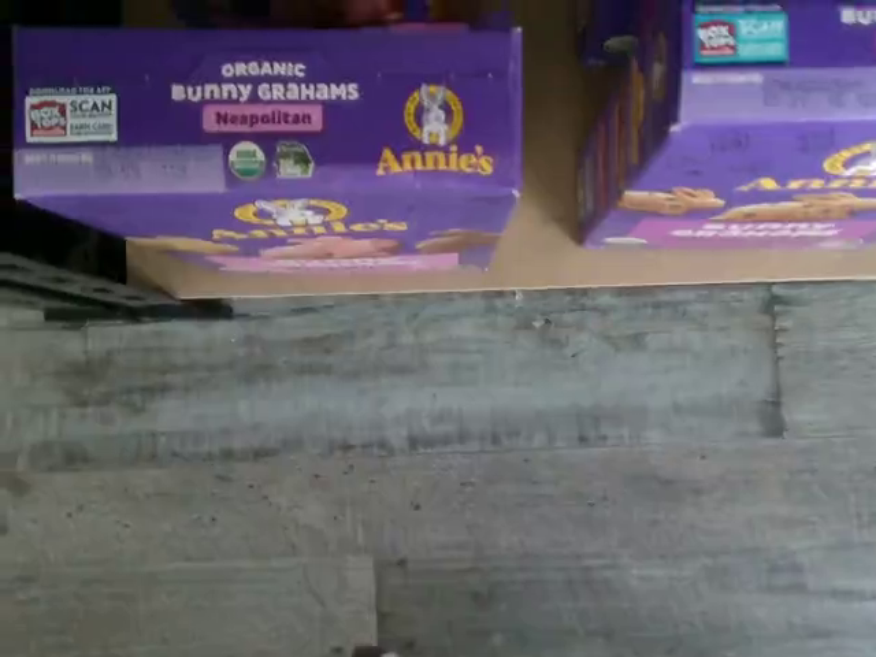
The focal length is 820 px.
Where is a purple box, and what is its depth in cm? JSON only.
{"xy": [229, 149], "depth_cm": 22.1}
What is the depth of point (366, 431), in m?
0.49
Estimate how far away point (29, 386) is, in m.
0.50
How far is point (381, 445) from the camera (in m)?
0.49
